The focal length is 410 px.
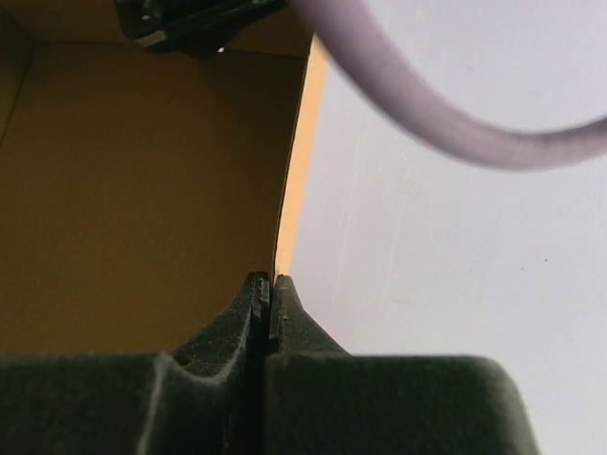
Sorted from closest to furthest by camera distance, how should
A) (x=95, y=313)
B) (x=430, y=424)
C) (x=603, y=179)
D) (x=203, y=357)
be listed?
(x=430, y=424)
(x=203, y=357)
(x=95, y=313)
(x=603, y=179)

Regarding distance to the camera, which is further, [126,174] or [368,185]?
[368,185]

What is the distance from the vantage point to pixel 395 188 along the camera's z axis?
21.89 inches

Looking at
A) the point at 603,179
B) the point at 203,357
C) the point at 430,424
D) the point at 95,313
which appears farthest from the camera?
the point at 603,179

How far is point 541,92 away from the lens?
1.695 ft

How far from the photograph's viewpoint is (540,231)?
525mm

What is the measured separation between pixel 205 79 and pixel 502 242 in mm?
440

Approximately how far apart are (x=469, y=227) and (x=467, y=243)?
0.021 m

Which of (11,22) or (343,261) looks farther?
(343,261)

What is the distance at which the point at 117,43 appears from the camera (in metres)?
0.249

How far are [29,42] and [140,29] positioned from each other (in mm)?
153

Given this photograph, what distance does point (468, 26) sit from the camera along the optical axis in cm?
53.2

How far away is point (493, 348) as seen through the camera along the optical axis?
0.542 m

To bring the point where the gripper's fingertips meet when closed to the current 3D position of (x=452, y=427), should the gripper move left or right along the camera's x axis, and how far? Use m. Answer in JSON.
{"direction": "right", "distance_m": 0.022}

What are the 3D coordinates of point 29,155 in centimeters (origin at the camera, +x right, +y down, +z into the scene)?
(-16.1, -4.2, 23.4)

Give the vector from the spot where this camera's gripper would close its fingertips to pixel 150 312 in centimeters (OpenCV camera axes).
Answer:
(-6.9, 2.5, 6.4)

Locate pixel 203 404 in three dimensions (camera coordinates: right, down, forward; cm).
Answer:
(-1.1, 2.0, 4.6)

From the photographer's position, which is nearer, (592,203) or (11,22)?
(11,22)

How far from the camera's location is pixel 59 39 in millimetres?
248

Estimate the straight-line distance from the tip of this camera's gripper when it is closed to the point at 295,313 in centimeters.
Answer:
4.7

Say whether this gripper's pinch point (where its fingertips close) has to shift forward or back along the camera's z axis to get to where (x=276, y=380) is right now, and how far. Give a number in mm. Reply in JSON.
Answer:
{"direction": "back", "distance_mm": 116}

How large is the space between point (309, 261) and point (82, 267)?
0.380 meters

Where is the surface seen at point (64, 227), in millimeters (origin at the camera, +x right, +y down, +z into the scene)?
(-134, 0, 224)

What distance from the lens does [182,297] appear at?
0.214 metres

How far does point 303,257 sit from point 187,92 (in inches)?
14.36

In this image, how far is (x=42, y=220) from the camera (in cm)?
22.5

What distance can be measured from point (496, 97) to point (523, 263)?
212mm
